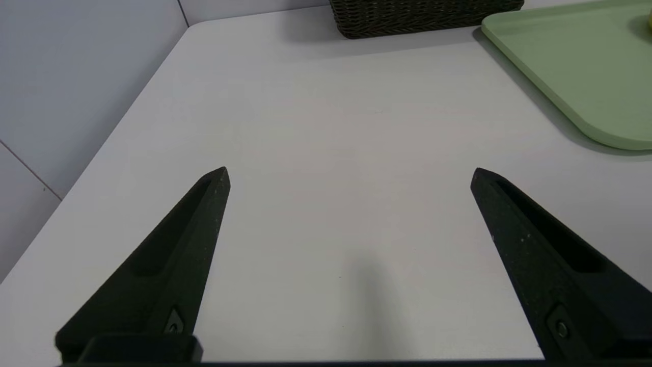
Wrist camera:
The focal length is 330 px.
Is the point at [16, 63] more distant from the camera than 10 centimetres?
Yes.
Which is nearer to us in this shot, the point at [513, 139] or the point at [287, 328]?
The point at [287, 328].
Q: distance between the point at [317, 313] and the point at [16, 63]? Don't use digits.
Thirty-one centimetres.
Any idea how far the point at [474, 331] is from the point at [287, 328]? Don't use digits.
Ten centimetres.
